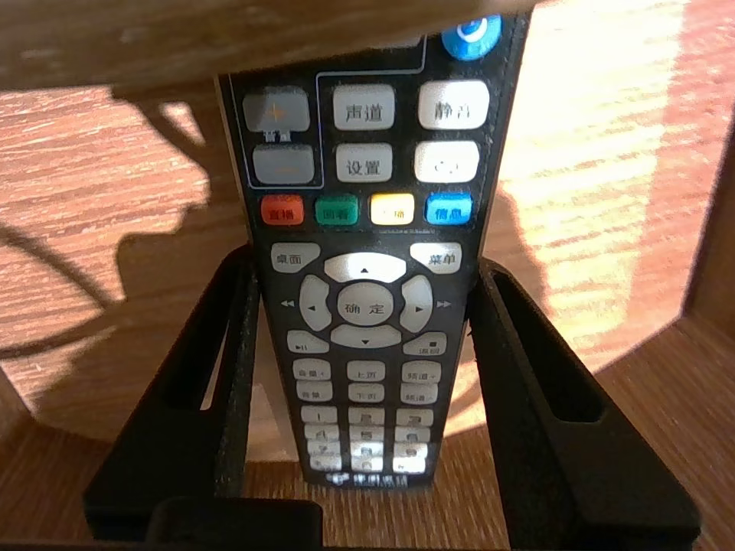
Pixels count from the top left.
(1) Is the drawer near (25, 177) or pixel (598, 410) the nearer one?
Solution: Pixel (598, 410).
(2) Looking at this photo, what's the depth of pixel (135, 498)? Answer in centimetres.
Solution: 6.6 cm.
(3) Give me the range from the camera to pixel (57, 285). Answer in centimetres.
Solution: 15.6 cm.
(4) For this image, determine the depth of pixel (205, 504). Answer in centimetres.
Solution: 6.2 cm.
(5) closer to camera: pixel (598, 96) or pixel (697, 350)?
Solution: Pixel (598, 96).
